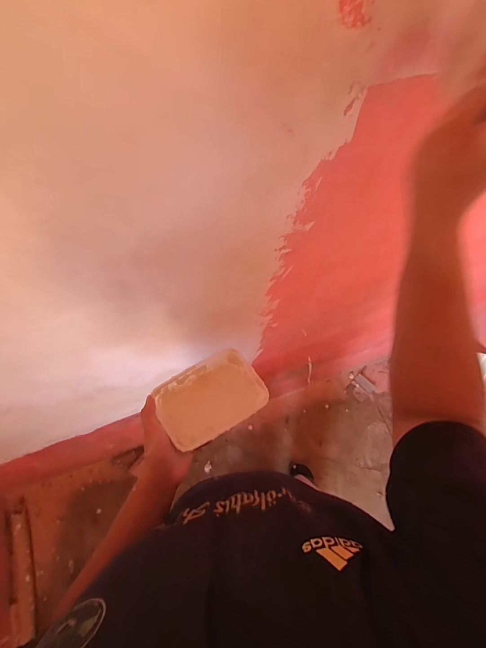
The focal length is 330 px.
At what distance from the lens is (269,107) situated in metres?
0.313

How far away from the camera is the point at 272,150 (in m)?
0.354

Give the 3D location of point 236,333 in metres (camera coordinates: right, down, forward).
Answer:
(-0.014, 0.022, 0.749)

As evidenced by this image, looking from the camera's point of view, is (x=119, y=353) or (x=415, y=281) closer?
(x=415, y=281)

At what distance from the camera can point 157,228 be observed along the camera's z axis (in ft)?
1.246

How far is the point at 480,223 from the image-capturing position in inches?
53.54

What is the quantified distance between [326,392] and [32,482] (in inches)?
51.98

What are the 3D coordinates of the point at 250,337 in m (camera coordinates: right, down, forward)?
(0.018, 0.034, 0.798)

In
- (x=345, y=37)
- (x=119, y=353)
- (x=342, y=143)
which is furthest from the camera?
(x=119, y=353)

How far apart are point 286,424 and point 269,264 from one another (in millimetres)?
1141

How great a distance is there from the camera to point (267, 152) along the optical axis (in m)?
0.353

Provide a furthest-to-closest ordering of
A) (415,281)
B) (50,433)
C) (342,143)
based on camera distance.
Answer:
(50,433)
(342,143)
(415,281)

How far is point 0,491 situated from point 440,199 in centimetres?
163.2

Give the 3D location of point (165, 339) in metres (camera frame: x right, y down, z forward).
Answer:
(-0.157, 0.031, 0.660)

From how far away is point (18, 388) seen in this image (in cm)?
63.0

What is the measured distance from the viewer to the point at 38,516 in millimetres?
1350

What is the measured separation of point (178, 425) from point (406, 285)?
0.400 metres

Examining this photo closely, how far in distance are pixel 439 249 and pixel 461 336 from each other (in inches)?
3.80

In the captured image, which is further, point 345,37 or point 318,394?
point 318,394

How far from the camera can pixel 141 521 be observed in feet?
1.506

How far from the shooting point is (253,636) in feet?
1.323

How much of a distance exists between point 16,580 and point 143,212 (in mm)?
1554

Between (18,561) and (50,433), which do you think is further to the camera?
(18,561)
